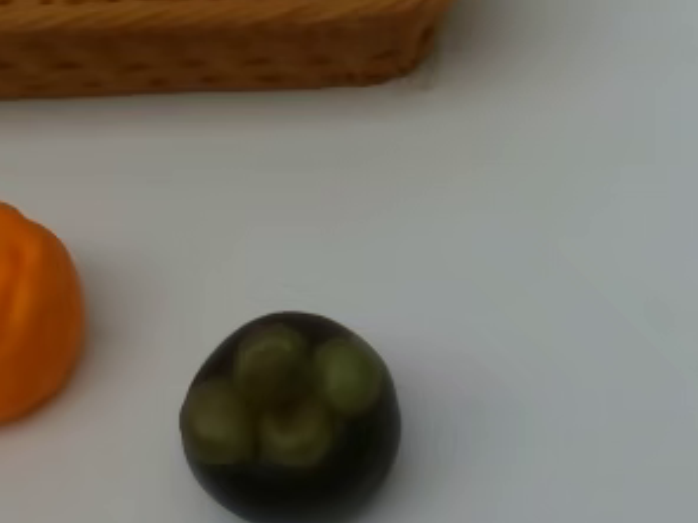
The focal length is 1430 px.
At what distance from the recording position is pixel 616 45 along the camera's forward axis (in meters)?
0.535

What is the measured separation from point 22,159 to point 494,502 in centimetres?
22.6

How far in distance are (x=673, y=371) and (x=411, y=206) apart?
11.2 centimetres

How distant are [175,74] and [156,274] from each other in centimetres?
8.2

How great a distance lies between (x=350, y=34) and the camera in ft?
1.637

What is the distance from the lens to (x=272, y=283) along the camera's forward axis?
484mm

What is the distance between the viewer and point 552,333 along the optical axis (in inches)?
17.84

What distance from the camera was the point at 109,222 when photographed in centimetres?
51.1

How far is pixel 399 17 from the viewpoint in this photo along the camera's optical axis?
49.1cm

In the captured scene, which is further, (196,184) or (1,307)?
(196,184)

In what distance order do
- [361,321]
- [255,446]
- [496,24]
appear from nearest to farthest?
[255,446] < [361,321] < [496,24]

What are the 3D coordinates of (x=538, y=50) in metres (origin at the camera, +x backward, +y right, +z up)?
(-0.538, 0.072, 0.080)

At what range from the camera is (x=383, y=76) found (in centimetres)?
53.4

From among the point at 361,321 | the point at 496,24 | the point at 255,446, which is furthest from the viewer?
the point at 496,24

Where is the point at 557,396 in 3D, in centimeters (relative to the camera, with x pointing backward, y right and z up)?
(-43.8, 6.4, -4.2)

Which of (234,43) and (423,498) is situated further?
(234,43)

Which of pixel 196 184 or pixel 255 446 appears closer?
pixel 255 446

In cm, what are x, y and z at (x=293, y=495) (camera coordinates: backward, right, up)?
(-39.1, -1.5, -6.3)

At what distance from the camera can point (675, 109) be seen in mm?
509

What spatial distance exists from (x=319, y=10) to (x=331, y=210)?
0.235 feet

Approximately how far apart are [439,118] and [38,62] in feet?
0.471

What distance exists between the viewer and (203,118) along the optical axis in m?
0.537

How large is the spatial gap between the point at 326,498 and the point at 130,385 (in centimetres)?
9.9
